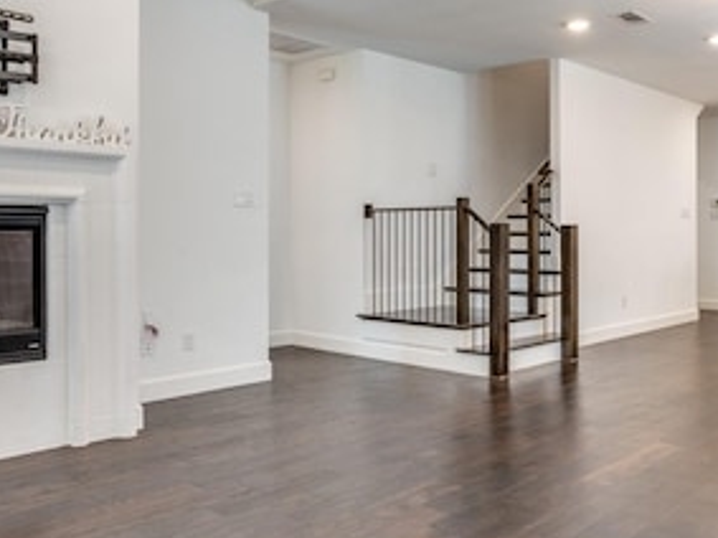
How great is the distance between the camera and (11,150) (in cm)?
400

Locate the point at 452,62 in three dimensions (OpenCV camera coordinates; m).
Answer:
(0.98, -2.10, 7.28)

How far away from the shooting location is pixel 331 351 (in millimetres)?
7107

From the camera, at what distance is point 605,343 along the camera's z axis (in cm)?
708

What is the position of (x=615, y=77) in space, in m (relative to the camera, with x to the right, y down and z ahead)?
(2.75, -2.06, 7.38)

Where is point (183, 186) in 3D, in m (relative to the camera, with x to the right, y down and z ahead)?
(-1.16, -0.58, 5.36)

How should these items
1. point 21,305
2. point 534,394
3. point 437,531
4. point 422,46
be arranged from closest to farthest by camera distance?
point 437,531
point 21,305
point 534,394
point 422,46

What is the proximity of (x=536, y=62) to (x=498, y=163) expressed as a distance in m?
1.43

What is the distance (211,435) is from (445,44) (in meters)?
4.02

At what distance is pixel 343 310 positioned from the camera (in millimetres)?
7020

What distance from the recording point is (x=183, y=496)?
132 inches

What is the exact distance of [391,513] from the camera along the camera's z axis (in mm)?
2956

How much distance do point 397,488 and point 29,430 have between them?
207 centimetres

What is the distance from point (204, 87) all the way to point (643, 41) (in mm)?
3632

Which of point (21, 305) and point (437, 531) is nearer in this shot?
point (437, 531)

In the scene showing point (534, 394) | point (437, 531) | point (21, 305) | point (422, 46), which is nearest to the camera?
point (437, 531)

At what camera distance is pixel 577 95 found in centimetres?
694

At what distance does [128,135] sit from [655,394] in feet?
12.1

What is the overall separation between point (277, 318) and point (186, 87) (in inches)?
115

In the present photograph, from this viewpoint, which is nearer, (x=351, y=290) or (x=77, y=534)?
(x=77, y=534)

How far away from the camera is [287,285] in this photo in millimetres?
7599

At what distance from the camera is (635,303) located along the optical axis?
7728 millimetres

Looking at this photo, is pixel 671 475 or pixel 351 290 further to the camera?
pixel 351 290
